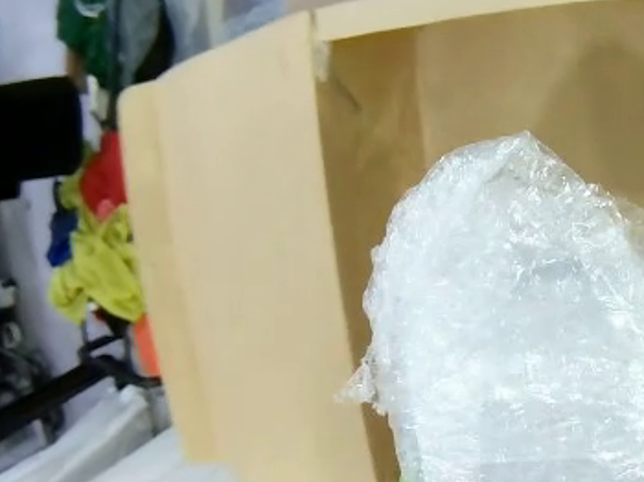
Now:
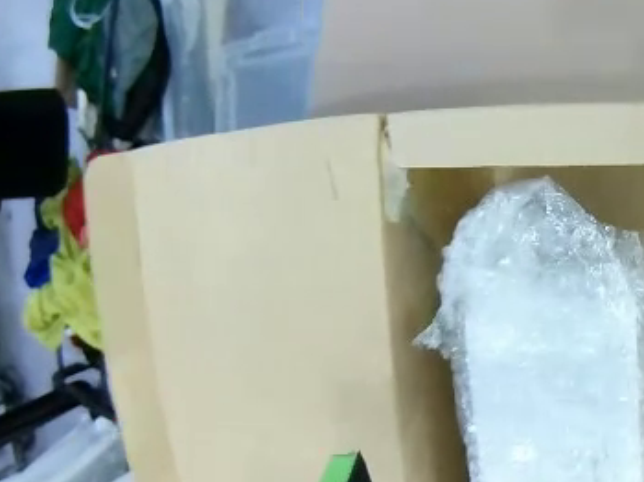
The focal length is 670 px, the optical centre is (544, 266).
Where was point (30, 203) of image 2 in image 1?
[48, 186]
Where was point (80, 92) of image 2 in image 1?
[90, 78]
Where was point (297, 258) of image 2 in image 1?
[262, 122]
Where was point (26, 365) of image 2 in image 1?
[52, 346]
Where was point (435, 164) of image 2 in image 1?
[344, 35]
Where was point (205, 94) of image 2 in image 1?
hidden
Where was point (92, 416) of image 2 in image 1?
[119, 387]
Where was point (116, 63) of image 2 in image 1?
[123, 47]
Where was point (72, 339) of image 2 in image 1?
[96, 312]
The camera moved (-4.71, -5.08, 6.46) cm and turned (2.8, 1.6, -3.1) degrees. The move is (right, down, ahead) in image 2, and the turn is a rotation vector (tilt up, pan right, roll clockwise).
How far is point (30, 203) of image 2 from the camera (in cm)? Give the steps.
Match in image 1: (48, 186)
Lens distortion: too large to triangulate
Depth by eye ≈ 151.4 cm
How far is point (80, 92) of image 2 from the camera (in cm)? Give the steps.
Match in image 1: (90, 78)
Lens distortion: too large to triangulate
Depth by eye ≈ 118.2 cm
